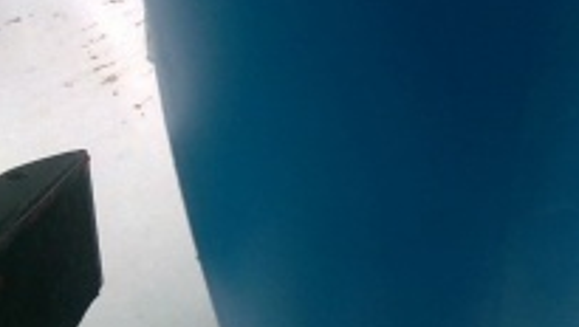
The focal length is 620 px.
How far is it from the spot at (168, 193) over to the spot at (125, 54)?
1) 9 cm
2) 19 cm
1) 9 cm
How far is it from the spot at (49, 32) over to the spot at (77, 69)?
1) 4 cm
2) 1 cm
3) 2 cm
1) 4 cm
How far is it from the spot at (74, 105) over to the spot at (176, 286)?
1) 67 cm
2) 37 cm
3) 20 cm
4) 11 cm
4) 11 cm
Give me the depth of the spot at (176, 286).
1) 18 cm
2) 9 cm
1) 18 cm
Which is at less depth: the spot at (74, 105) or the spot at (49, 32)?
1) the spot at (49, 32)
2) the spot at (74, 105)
2) the spot at (74, 105)
